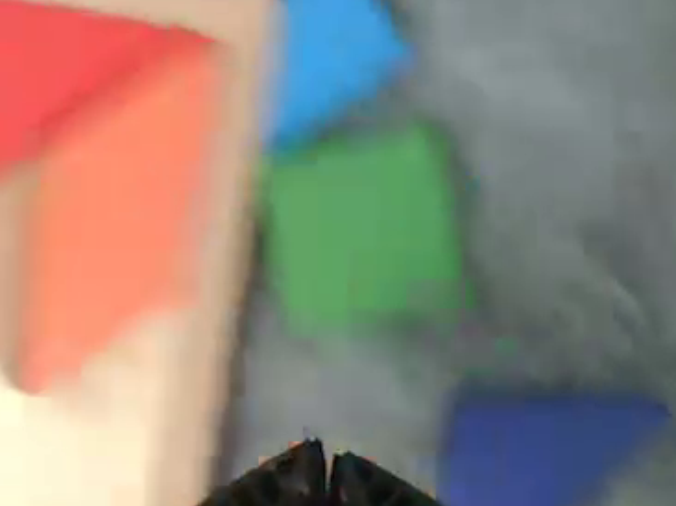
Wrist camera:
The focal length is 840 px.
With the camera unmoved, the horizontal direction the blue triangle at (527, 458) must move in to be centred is left.
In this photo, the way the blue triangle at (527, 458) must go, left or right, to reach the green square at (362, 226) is left.
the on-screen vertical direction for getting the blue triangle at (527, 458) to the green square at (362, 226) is up
